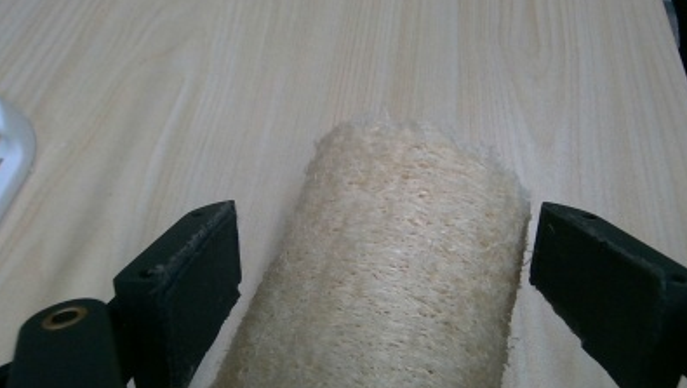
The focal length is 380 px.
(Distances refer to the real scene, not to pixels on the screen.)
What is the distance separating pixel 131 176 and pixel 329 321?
12.0 centimetres

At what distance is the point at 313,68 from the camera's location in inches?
6.96

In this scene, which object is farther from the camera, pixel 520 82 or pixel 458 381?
pixel 520 82

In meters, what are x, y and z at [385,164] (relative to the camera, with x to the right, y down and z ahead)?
(0.010, -0.007, 0.086)

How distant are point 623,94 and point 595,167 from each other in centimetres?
4.5

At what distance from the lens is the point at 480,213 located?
0.083m

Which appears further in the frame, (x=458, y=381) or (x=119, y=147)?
(x=119, y=147)

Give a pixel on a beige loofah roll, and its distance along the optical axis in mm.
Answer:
[402, 270], 75 mm

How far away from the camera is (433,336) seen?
0.234ft

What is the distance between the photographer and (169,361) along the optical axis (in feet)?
0.218

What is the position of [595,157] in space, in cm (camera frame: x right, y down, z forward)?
(10.5, -1.5, 15.4)

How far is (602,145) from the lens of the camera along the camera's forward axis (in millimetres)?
156

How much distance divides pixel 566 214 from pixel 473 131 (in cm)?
8.4

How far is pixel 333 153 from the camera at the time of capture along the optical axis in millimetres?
94

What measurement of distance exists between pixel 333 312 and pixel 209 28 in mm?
168

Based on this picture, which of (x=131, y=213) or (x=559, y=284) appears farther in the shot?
(x=131, y=213)

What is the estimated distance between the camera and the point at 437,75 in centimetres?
17.4

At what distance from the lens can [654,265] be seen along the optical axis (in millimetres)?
63
